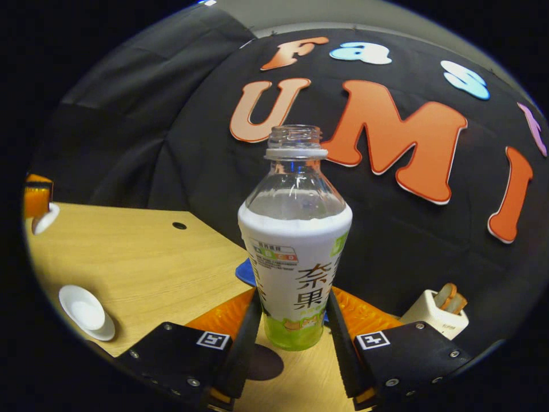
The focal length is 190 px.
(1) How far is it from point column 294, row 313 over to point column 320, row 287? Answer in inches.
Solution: 1.2
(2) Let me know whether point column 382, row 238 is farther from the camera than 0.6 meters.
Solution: no
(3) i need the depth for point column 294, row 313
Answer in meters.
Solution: 0.095
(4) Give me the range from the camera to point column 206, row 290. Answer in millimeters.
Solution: 324
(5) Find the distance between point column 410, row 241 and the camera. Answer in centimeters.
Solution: 31.1
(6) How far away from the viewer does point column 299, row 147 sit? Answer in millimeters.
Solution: 78
